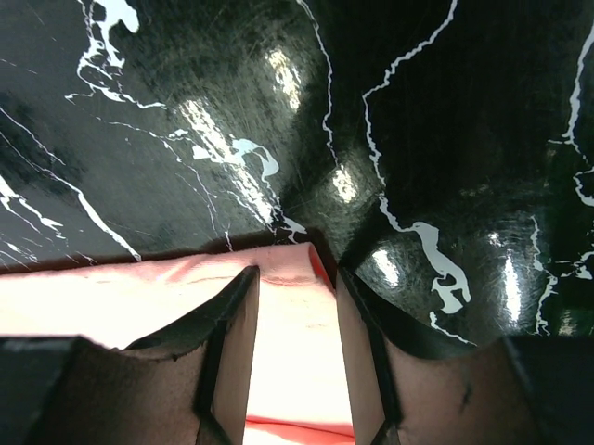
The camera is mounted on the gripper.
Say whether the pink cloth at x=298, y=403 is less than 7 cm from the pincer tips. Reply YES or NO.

NO

